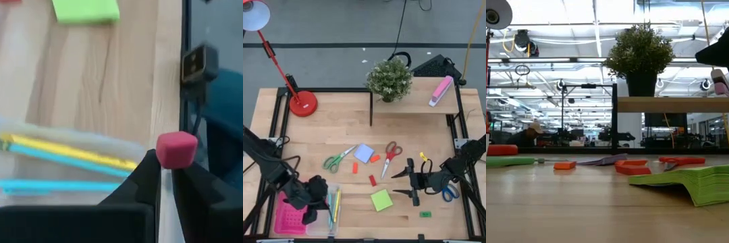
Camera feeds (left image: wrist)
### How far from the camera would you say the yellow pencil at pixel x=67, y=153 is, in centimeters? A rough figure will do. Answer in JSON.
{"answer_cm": 22}

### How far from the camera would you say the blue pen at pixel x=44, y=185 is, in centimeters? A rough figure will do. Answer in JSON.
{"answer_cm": 21}

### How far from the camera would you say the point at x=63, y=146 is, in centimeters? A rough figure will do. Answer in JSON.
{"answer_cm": 23}

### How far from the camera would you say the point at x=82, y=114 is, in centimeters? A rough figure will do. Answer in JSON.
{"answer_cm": 25}

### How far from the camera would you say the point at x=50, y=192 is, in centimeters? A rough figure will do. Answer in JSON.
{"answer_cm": 22}

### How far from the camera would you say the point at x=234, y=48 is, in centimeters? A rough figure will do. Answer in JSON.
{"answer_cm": 177}

